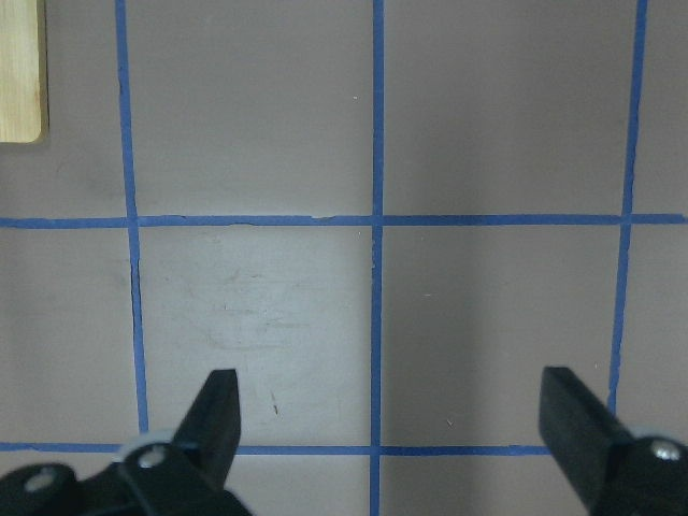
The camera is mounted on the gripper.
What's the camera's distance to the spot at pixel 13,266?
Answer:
49.8 cm
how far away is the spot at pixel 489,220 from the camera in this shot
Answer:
48.5 cm
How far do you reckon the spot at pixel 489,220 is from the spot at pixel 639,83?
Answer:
18.5 cm
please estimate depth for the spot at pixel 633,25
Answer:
45.7 cm
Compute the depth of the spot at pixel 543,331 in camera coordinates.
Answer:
50.0 cm
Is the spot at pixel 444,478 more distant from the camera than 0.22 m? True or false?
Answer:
true
